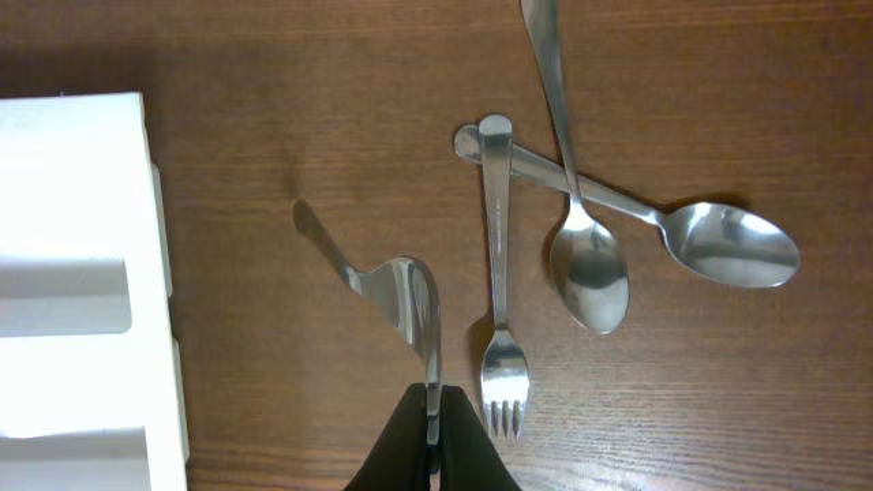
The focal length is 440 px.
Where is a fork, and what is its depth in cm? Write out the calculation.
Position in the image: (505, 363)
Endpoints: (502, 116), (505, 435)
Size in the image = √((505 − 502)² + (435 − 116)²) = 319 px
Actual size ≈ 18.5 cm
Depth = focal length × actual size ÷ size in the image = 440 × 18.5 ÷ 319 = 25.5 cm
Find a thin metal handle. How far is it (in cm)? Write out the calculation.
Position in the image: (495, 127)
Endpoints: (495, 115), (495, 329)
Size in the image = 329 − 115 = 214 px
Actual size ≈ 12.1 cm
Depth = focal length × actual size ÷ size in the image = 440 × 12.1 ÷ 214 = 24.9 cm
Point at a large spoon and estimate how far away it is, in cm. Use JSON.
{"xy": [587, 259], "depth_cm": 23.9}
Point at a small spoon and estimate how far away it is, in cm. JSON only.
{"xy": [389, 280], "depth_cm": 25.9}
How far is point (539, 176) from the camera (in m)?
0.250
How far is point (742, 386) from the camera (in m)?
0.258
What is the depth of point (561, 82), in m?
0.246
